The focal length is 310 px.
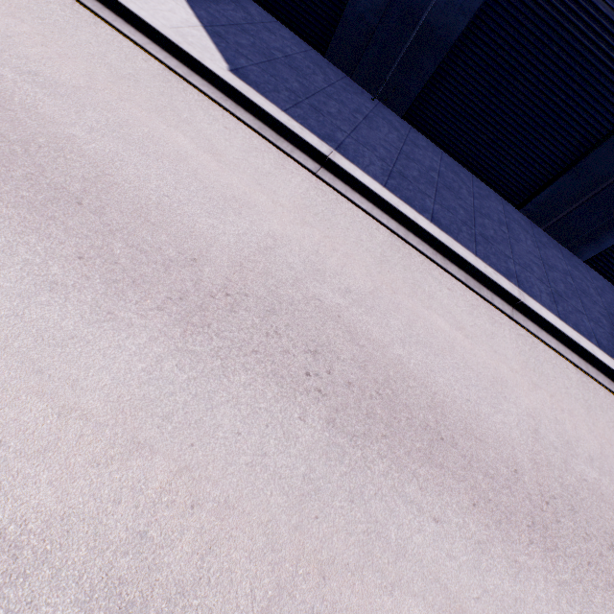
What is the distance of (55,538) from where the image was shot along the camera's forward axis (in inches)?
77.3

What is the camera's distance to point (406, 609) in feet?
8.75

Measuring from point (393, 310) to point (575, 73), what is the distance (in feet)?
29.6

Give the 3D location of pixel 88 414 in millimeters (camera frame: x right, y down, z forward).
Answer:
(-1687, 834, 2373)

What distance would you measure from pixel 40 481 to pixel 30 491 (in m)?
0.07

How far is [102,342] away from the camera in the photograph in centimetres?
268

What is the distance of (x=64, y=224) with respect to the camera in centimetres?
309

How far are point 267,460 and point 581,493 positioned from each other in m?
4.95

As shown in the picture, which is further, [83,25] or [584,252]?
[584,252]

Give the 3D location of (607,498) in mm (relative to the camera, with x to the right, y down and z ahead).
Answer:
(4657, 2964, 4754)

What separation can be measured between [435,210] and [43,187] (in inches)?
270

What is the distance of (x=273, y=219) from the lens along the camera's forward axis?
4625 millimetres

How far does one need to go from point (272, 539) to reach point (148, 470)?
1.14 m

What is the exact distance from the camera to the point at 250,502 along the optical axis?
256cm

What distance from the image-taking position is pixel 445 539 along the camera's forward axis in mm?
3174

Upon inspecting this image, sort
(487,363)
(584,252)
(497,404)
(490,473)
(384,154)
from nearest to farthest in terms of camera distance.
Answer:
(490,473) < (497,404) < (487,363) < (384,154) < (584,252)

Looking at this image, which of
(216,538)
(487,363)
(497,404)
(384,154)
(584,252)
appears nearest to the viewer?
(216,538)

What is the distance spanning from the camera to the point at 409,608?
8.79 ft

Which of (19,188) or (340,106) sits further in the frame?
(340,106)

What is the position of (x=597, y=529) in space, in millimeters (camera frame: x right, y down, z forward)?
(4051, 3100, 4285)

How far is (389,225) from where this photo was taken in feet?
19.7

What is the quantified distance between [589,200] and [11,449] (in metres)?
13.5

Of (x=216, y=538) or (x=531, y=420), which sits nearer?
(x=216, y=538)
